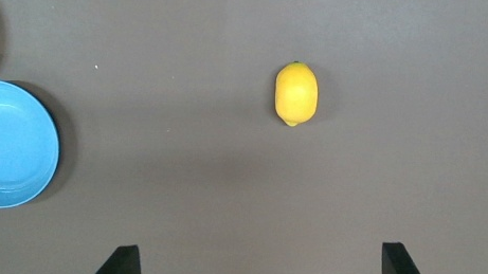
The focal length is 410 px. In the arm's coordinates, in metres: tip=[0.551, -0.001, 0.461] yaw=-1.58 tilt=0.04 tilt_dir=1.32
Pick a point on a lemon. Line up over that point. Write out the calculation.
Lemon: pixel (296, 95)
Spot straight below the gripper: (288, 113)
Error right in the image ≈ 0.013 m
Error up in the image ≈ 0.025 m
Image right, in the arm's axes = (cos(yaw), sin(yaw)) = (cos(-1.58), sin(-1.58)) = (-0.009, -1.000)
Image up, in the arm's axes = (-sin(yaw), cos(yaw)) = (1.000, -0.009)
Move = error right × image right + error up × image up = 0.013 × (-0.009, -1.000) + 0.025 × (1.000, -0.009) = (0.025, -0.013) m
New position = tip + move = (0.551, -0.001) + (0.025, -0.013) = (0.576, -0.014) m
Length of the move = √(0.025² + (-0.013)²) = 0.028 m
Lined up to begin with (within 0.02 m)? 0.028 ≥ 0.02, so no
